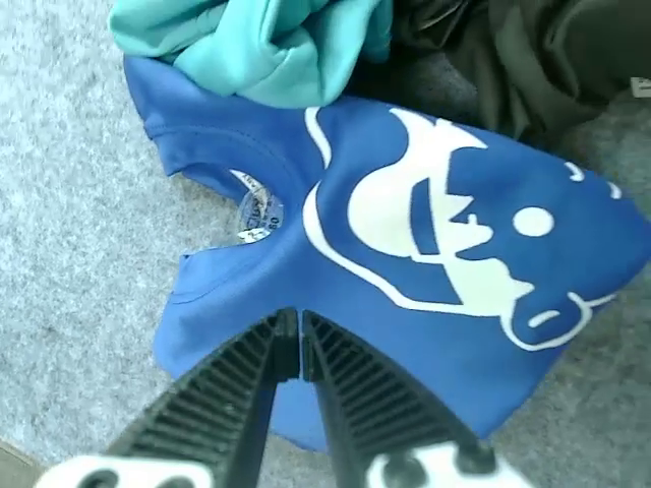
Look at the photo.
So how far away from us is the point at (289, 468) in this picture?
24.2 cm.
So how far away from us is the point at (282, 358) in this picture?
12.0 cm.
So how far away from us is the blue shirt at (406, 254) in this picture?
17.4 cm.
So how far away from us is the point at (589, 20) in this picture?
16.6 cm.
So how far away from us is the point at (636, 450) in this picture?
20.6 cm.
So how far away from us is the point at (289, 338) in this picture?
12.0 cm.
